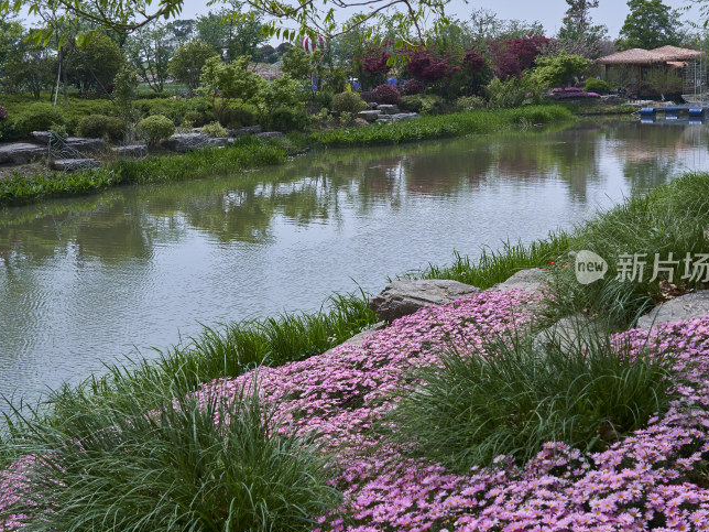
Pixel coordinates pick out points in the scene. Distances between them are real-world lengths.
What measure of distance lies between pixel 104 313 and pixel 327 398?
4.03m

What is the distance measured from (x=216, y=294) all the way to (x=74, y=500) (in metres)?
5.13

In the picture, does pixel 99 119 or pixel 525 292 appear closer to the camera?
pixel 525 292

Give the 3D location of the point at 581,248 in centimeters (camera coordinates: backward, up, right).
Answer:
(-565, 13, 170)

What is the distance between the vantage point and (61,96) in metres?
24.4

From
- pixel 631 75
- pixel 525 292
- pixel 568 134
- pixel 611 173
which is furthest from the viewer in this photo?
pixel 631 75

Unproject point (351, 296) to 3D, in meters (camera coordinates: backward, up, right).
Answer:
(-6.45, -0.26, -0.02)

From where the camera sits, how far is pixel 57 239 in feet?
36.7

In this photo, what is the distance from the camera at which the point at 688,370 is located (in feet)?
9.99

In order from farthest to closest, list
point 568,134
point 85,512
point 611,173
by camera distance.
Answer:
point 568,134, point 611,173, point 85,512

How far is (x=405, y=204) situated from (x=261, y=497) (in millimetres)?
10377

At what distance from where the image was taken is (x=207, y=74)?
22234 mm

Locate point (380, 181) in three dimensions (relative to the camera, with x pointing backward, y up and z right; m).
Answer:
(-15.87, 1.77, 0.54)

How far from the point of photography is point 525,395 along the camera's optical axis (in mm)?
2935

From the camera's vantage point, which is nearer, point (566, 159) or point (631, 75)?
point (566, 159)

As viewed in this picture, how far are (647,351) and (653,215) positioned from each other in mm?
3195

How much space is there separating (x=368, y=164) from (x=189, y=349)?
43.9 ft

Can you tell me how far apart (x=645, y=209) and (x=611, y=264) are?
2.09 m

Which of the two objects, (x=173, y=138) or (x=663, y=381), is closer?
(x=663, y=381)

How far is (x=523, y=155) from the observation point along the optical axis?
19.2 meters

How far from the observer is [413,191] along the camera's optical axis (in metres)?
14.3

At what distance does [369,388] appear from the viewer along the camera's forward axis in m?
4.25

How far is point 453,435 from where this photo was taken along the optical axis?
284 centimetres
